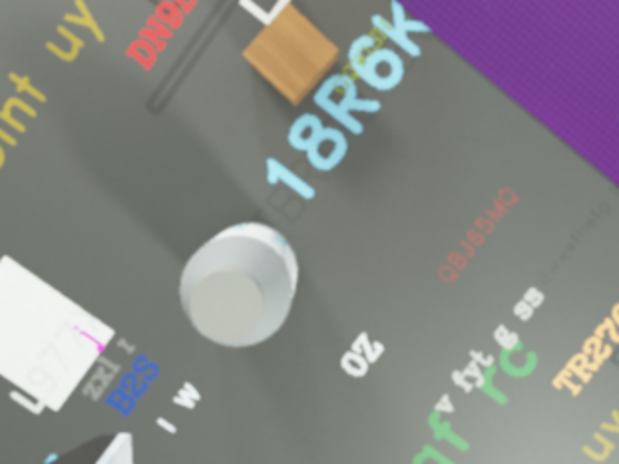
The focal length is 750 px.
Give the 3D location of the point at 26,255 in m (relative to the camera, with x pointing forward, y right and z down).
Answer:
(0.422, -0.154, 0.014)

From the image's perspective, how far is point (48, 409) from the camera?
42.9cm

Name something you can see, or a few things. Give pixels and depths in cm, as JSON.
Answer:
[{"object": "bottle", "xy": [239, 285], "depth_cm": 30.6}, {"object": "cube", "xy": [291, 54], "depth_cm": 37.7}]

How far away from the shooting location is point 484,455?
42.8 cm

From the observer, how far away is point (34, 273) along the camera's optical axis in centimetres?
42.3

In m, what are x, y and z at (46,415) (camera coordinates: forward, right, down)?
(0.430, -0.150, 0.105)

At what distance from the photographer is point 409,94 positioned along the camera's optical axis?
410mm

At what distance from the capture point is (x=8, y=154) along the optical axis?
41.7 centimetres

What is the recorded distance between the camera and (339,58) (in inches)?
16.12

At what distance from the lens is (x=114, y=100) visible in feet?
1.357

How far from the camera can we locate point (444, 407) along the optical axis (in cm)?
42.5
